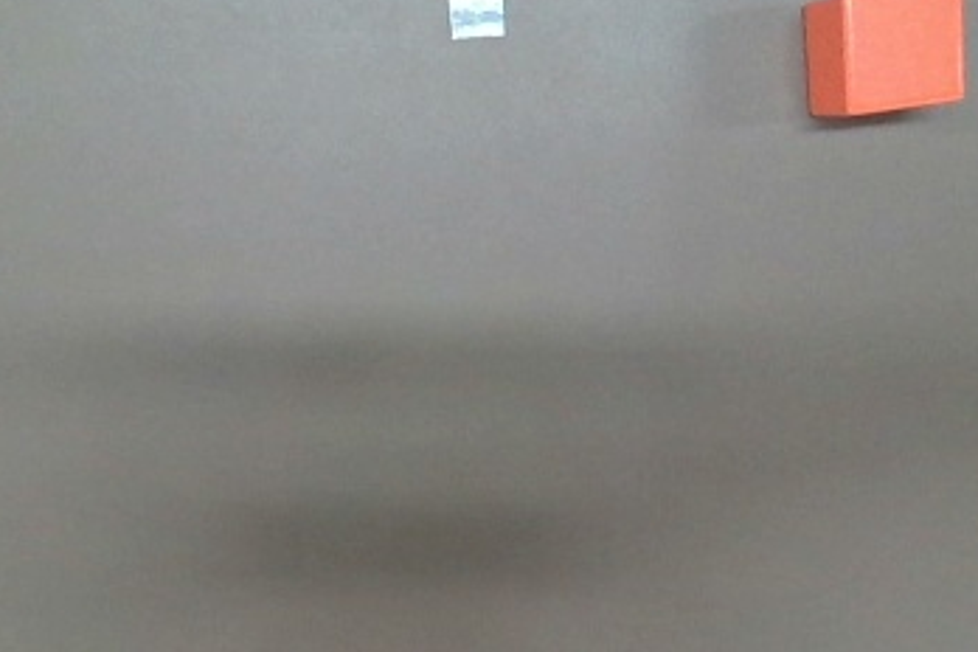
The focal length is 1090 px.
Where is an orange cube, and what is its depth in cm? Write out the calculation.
Position in the image: (883, 46)
Edges: (807, 59), (963, 39)
Apparent span = sqrt((963 - 807)**2 + (59 - 39)**2) = 157 px
Real span ~ 6.3 cm
Depth = focal length * real span / apparent span = 1090 * 6.3 / 157 = 43.7 cm
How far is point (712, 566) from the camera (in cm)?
55.1
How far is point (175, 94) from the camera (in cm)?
49.7
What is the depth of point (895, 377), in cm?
52.9
